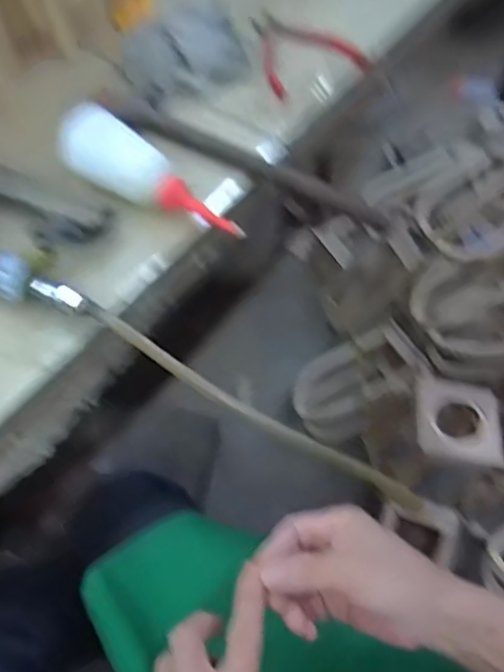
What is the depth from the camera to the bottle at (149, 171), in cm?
55.6
